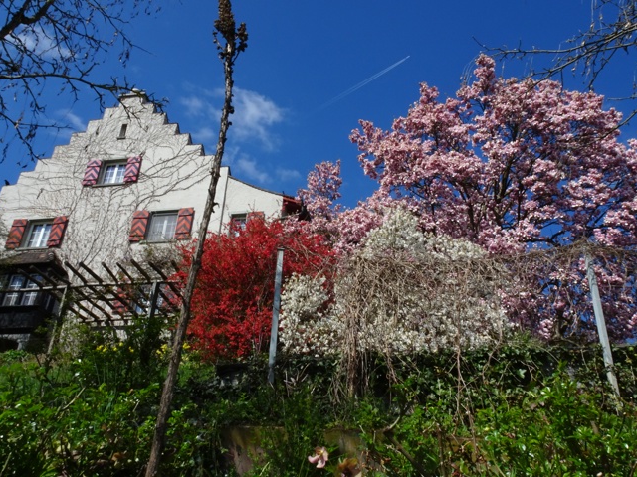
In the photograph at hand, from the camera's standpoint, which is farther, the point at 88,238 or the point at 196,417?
the point at 88,238

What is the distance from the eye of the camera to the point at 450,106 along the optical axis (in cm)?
1331

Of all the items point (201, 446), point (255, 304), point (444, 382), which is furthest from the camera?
point (255, 304)

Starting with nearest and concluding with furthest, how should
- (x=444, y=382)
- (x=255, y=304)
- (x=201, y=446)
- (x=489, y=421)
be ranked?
(x=489, y=421)
(x=201, y=446)
(x=444, y=382)
(x=255, y=304)

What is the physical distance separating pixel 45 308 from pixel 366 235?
11.0 m

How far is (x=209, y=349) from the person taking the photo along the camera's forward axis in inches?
343

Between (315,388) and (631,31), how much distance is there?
442cm

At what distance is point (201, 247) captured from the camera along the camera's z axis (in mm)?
2816

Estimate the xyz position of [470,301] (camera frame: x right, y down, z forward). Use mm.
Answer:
(1803, 752, 5860)

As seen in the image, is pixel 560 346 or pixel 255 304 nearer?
pixel 560 346

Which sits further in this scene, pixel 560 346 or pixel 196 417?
pixel 560 346

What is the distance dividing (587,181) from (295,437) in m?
10.4

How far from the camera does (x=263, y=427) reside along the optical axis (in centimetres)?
377

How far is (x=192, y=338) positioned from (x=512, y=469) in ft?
25.6

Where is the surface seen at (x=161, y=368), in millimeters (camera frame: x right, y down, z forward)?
(-1579, 1307, 4846)

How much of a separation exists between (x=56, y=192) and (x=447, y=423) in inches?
733

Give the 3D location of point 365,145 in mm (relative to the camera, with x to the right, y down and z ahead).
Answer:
(1389, -2751, 14441)

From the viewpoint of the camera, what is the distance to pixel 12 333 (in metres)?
15.5

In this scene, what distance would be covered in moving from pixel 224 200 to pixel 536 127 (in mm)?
9688

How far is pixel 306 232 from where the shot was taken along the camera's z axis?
41.3 ft

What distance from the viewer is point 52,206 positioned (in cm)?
1788

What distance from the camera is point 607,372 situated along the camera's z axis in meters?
5.24

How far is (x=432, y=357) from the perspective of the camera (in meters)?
5.67
